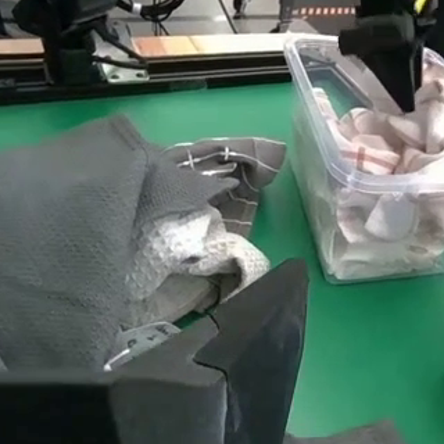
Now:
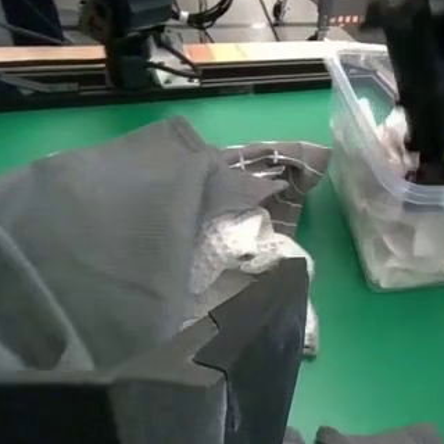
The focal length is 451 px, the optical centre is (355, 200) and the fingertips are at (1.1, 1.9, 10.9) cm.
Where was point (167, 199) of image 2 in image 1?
[100, 202]
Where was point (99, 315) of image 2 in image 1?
[21, 330]
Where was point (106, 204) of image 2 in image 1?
[32, 210]
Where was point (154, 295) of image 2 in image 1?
[84, 305]
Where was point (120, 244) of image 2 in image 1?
[45, 253]
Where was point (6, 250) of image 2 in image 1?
out of view
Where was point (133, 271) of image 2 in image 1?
[61, 280]
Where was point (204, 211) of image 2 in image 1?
[144, 213]
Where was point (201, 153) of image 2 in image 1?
[140, 152]
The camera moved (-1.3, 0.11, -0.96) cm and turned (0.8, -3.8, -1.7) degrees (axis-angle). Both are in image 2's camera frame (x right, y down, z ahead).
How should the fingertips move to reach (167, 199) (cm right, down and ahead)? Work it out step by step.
Same point in image 1: (100, 202)
Lens distortion: small
Corrected for the turn = (100, 202) rotated by (-0.8, 3.8, 1.7) degrees = (138, 201)
Parallax in x = 138 - 167 = -29 px
Pixels from centre = 138 - 355 = -217 px
Depth = (focal length * move right - pixels from centre * move ahead) / parallax = (451 * (-1.3) - (-217) * (-0.96)) / (-29) = (-586.3 - 208.32) / (-29) = -794.62 / (-29) = 27.4 cm
Right of the camera = (x - centre x) * depth / focal length = (167 - 355) * 27.4 / 451 = -11.4 cm
Down from the camera = (y - centre y) * depth / focal length = (199 - 200) * 27.4 / 451 = -0.1 cm
Offset = (right, down, depth) - fingertips = (-11.4, -0.1, 27.4) - (1.1, 1.9, 10.9) = (-12.5, -2.0, 16.5) cm
If I closed now, would that point be between the fingertips? no
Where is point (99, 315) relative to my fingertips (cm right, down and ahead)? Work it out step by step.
Same point in image 1: (21, 330)
Lens distortion: small
Corrected for the turn = (21, 330) rotated by (-0.8, 3.8, 1.7) degrees = (60, 322)
Parallax in x = 60 - 99 = -39 px
Pixels from centre = 60 - 355 = -295 px
Depth = (focal length * move right - pixels from centre * move ahead) / parallax = (451 * (-1.3) - (-295) * (-0.96)) / (-39) = (-586.3 - 283.2) / (-39) = -869.5 / (-39) = 22.3 cm
Right of the camera: about -12.8 cm
Down from the camera: about 5.8 cm
Offset = (right, down, depth) - fingertips = (-12.8, 5.8, 22.3) - (1.1, 1.9, 10.9) = (-13.9, 3.9, 11.4) cm
If I closed now, would that point be between the fingertips? no
